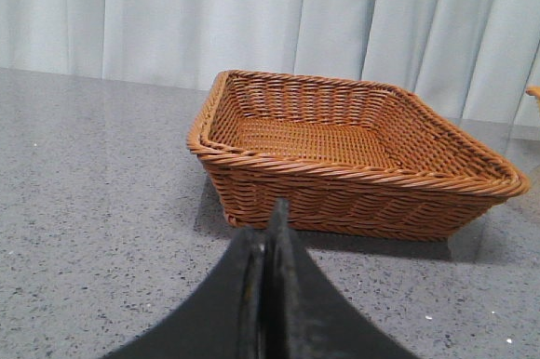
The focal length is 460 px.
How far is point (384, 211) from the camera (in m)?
0.321
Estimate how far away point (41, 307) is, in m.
0.239
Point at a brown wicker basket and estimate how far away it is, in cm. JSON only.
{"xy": [344, 186], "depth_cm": 30.0}
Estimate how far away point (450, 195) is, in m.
0.303
